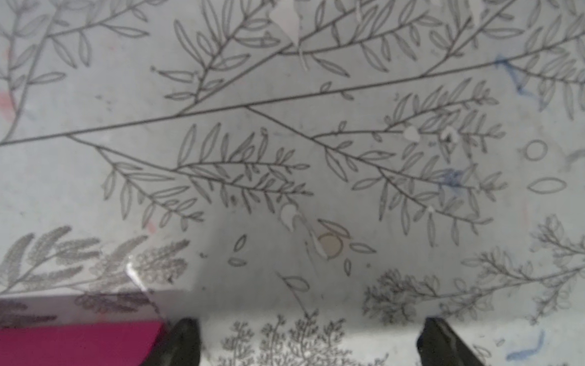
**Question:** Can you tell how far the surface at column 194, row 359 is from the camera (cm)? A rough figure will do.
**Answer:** 10 centimeters

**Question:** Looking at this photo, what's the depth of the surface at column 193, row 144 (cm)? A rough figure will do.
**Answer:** 9 centimeters

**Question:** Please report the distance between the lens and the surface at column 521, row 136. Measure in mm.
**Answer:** 89 millimeters

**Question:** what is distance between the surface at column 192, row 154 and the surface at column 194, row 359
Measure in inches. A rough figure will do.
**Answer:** 2 inches

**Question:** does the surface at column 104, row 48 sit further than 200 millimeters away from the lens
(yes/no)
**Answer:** no

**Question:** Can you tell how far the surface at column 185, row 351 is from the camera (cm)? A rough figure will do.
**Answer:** 9 centimeters

